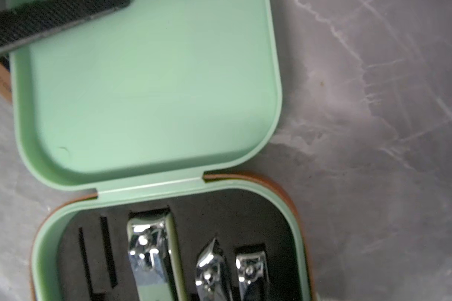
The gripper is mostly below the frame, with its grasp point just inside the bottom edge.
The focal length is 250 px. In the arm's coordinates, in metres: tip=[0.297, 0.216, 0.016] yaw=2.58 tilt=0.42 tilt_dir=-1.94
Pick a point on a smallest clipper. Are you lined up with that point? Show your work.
Smallest clipper: pixel (249, 266)
Where the gripper would land: (252, 286)
Offset right in the image ≈ -0.001 m
Offset up in the image ≈ 0.013 m
Image right, in the arm's axes = (cos(yaw), sin(yaw)) = (cos(2.58), sin(2.58)) = (-0.846, 0.533)
Image up, in the arm's axes = (-sin(yaw), cos(yaw)) = (-0.533, -0.846)
Move = offset right * image right + offset up * image up = -0.001 * (-0.846, 0.533) + 0.013 * (-0.533, -0.846) = (-0.006, -0.012) m
Target = tip + move = (0.297, 0.216) + (-0.006, -0.012) = (0.291, 0.204) m
Length of the move = sqrt((-0.006)^2 + (-0.012)^2) = 0.013 m
Lined up (within 0.02 m)? 0.013 < 0.02, so yes
